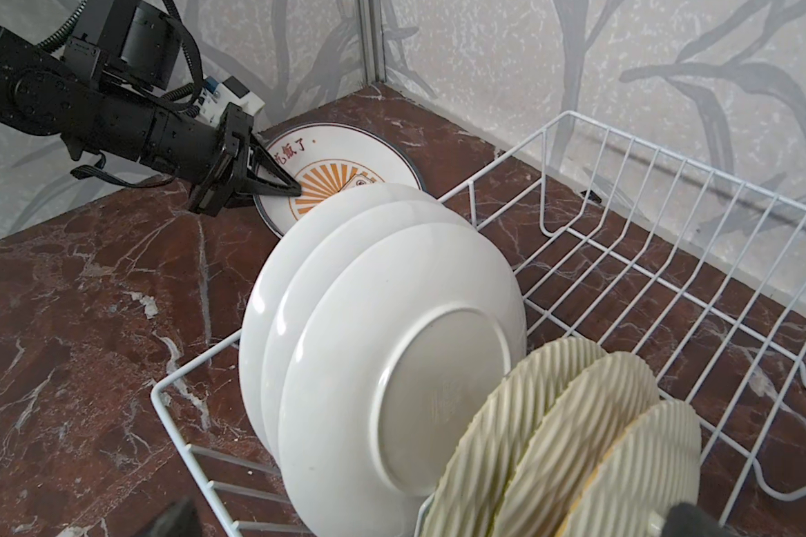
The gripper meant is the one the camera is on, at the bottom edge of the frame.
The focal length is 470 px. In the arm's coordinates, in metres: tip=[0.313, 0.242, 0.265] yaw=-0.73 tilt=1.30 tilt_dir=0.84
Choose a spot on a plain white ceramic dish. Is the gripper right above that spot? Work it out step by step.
Plain white ceramic dish: at (411, 344)
Going straight down, the gripper lands: below the image
Error right in the image ≈ -0.011 m
Error up in the image ≈ 0.125 m
Image right, in the arm's axes = (cos(yaw), sin(yaw)) = (cos(-0.73), sin(-0.73)) = (0.745, -0.667)
Image up, in the arm's axes = (-sin(yaw), cos(yaw)) = (0.667, 0.745)
Move = error right × image right + error up × image up = -0.011 × (0.745, -0.667) + 0.125 × (0.667, 0.745) = (0.075, 0.100) m
Target = tip + move = (0.313, 0.242) + (0.075, 0.100) = (0.388, 0.342) m
Length of the move = √(0.075² + 0.100²) = 0.125 m
Lined up (within 0.02 m)? 0.125 ≥ 0.02, so no
